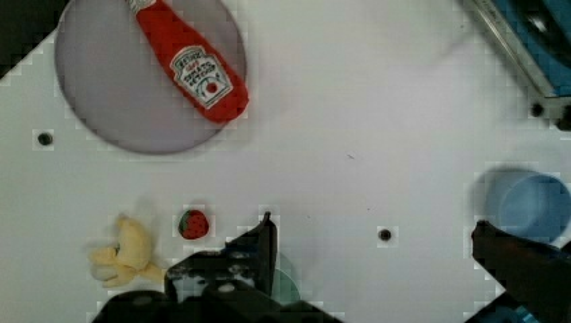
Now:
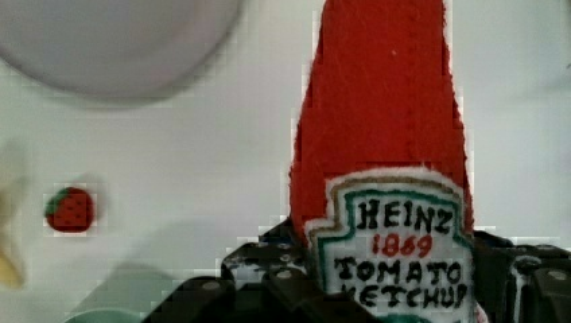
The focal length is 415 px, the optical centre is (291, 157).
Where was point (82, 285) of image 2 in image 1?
hidden
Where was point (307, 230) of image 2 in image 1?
moved
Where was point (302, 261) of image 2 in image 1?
on the gripper
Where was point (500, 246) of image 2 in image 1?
on the gripper
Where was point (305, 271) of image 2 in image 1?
on the gripper
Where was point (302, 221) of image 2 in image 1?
moved
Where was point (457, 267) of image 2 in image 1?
moved
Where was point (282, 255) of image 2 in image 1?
on the gripper
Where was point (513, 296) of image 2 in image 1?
on the gripper
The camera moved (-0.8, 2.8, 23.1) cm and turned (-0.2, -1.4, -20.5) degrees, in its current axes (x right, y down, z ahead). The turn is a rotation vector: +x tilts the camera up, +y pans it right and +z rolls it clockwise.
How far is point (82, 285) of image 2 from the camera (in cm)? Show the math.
In image 1: hidden, so can't triangulate
Estimated depth ~ 33.6 cm
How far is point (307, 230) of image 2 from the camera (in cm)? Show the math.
In image 1: it moved, so can't triangulate
Estimated depth ~ 12.8 cm
